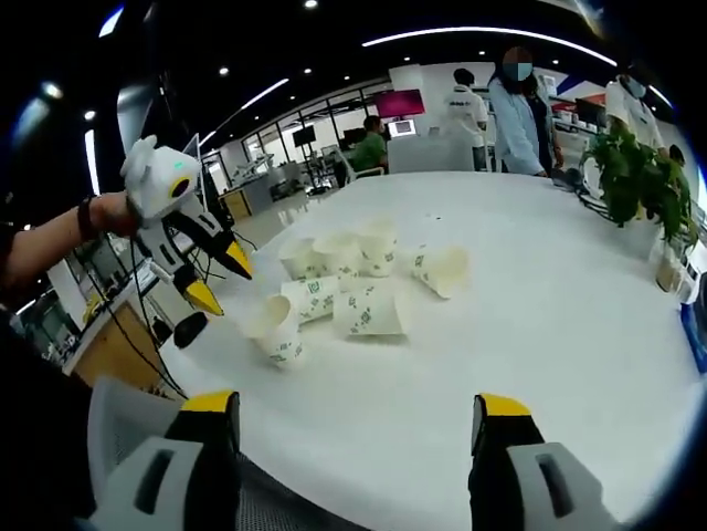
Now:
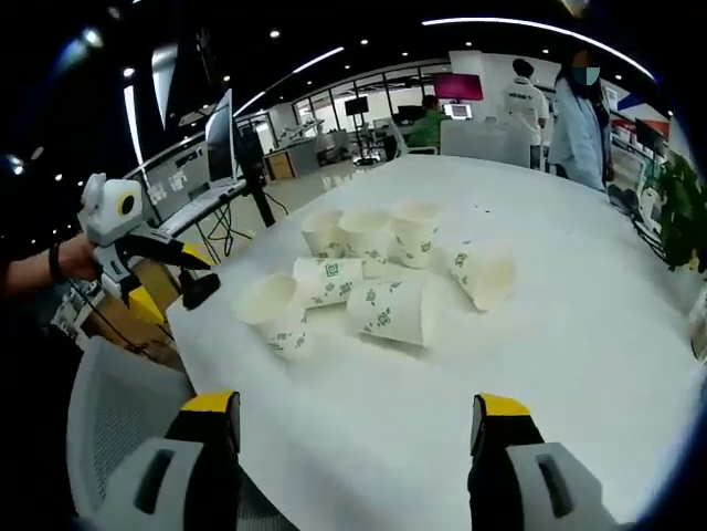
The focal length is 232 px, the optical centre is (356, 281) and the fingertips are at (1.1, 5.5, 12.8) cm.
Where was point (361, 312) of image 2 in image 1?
[346, 316]
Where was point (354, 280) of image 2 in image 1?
[334, 293]
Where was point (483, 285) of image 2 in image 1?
[443, 278]
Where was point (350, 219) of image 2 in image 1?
[322, 243]
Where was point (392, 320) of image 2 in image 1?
[373, 317]
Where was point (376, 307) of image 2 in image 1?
[358, 309]
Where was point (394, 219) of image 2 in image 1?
[359, 237]
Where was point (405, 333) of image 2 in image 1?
[385, 327]
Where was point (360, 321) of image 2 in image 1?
[346, 324]
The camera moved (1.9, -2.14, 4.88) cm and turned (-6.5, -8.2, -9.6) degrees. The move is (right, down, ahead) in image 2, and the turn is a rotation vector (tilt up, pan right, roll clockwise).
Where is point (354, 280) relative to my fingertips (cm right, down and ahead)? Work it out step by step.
Same point in image 1: (334, 293)
Lens distortion: small
With the camera's turn undone = (334, 293) rotated by (6.5, 8.2, 9.6) degrees = (368, 266)
Parallax in x = 368 − 354 = 14 px
Pixels from centre = 368 − 356 = 12 px
Depth = (focal length × move right − pixels from centre × move ahead) ÷ parallax = (232 × 1.9 − 12 × 4.88) ÷ 14 = (440.8 − 58.56) ÷ 14 = 382.24 ÷ 14 = 27.3 cm
Right of the camera = (x − centre x) × depth ÷ focal length = (354 − 356) × 27.3 ÷ 232 = -0.2 cm
Down from the camera = (y − centre y) × depth ÷ focal length = (280 − 281) × 27.3 ÷ 232 = -0.1 cm
Offset = (right, down, depth) − fingertips = (-0.2, -0.1, 27.3) − (1.1, 5.5, 12.8) = (-1.3, -5.6, 14.5) cm
Is that point where the fingertips would close? no
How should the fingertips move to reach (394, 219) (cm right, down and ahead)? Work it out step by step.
Same point in image 1: (359, 237)
Lens distortion: small
With the camera's turn undone = (359, 237) rotated by (6.5, 8.2, 9.6) degrees = (403, 212)
Parallax in x = 403 − 394 = 9 px, too small to triangulate
Estimated depth ≈ 30.2 cm
Right of the camera ≈ 5.2 cm
Down from the camera ≈ -8.3 cm
Offset = (right, down, depth) − fingertips = (5.2, -8.3, 30.2) − (1.1, 5.5, 12.8) = (4.1, -13.8, 17.4) cm
Is that point where the fingertips would close? no
